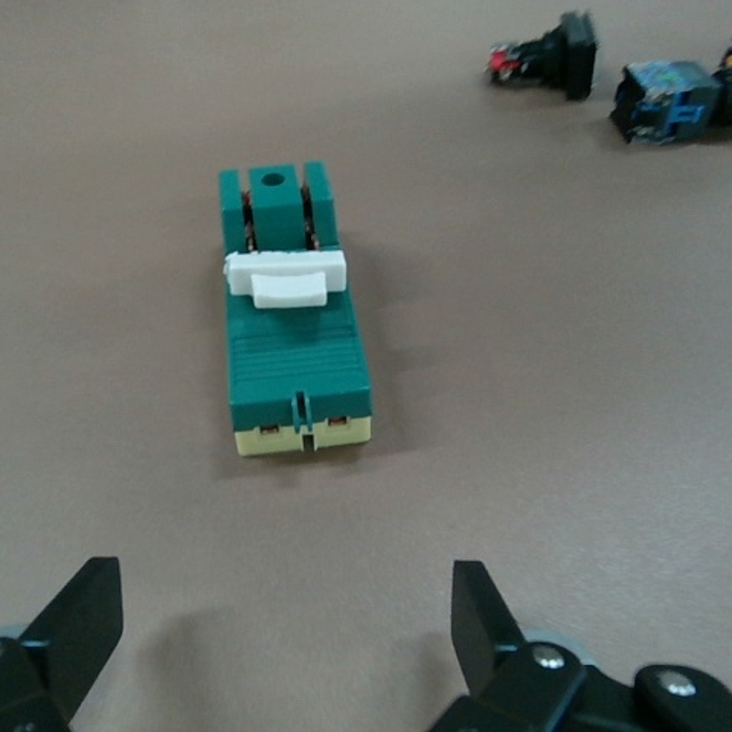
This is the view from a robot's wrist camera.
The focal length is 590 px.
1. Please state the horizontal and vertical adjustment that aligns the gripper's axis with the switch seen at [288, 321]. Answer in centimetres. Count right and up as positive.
-0.1, 7.6
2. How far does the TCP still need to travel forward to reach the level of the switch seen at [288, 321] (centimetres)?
3.6
